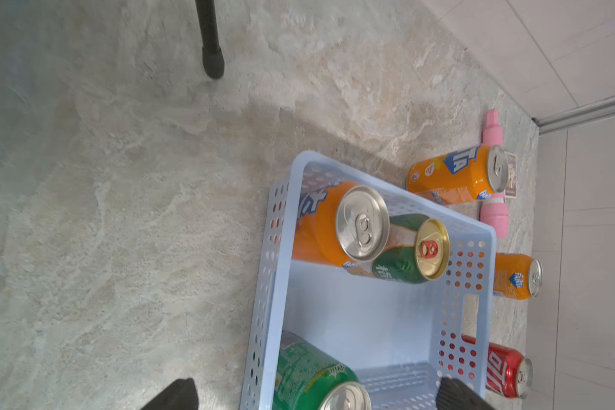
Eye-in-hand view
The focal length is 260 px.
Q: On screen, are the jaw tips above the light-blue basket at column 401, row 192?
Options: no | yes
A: no
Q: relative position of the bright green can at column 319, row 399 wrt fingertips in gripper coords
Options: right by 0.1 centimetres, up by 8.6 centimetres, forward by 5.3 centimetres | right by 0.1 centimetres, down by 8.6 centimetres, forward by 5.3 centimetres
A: right by 0.1 centimetres, down by 8.6 centimetres, forward by 5.3 centimetres
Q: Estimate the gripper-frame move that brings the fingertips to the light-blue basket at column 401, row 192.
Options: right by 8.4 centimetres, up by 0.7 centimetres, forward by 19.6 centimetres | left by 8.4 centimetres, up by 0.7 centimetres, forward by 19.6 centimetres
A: right by 8.4 centimetres, up by 0.7 centimetres, forward by 19.6 centimetres
